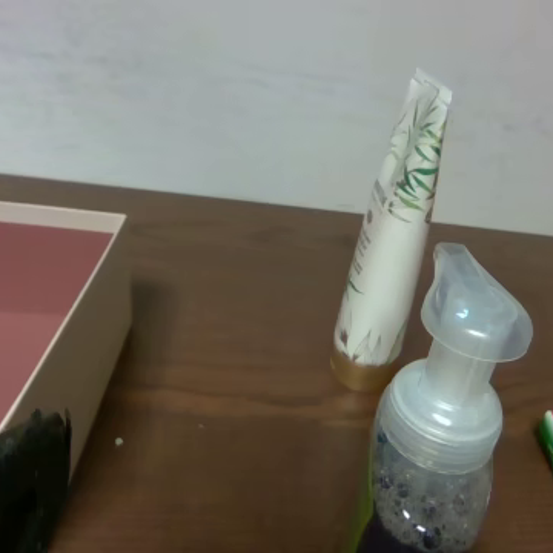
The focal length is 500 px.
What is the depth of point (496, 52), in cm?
53.7
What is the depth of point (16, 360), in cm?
33.2
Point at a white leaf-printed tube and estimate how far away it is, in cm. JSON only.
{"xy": [384, 271], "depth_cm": 30.3}
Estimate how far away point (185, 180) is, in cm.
59.8
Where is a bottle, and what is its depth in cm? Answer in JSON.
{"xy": [438, 415], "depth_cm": 16.6}
